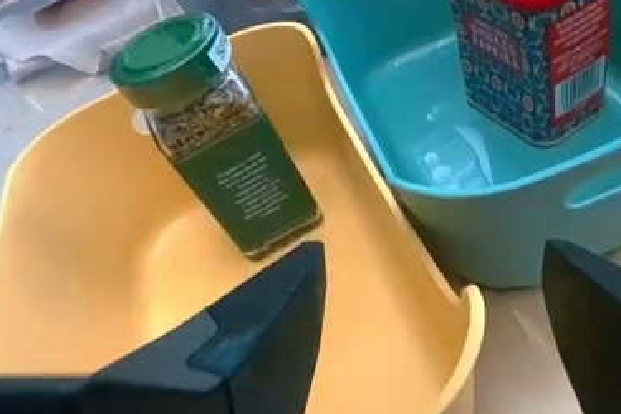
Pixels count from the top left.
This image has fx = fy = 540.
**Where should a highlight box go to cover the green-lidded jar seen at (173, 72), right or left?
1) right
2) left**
2

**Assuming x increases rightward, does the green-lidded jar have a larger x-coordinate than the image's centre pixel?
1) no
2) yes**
1

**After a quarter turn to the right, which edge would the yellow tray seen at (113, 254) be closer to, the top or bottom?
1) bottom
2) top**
2

